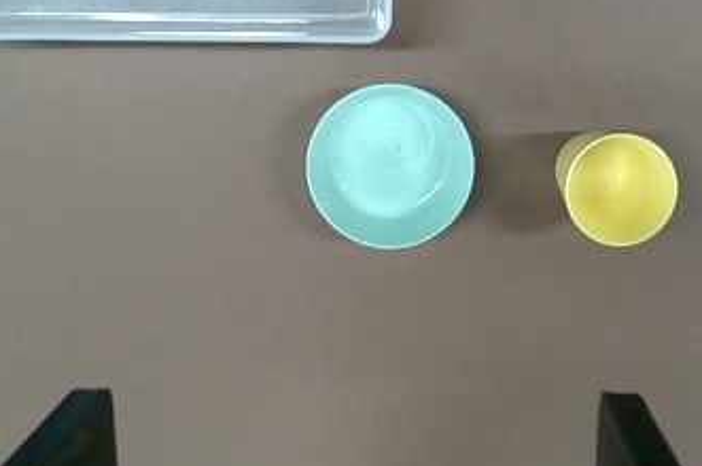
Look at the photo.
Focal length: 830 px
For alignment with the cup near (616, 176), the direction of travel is right.
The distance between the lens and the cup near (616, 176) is 57.4 centimetres.
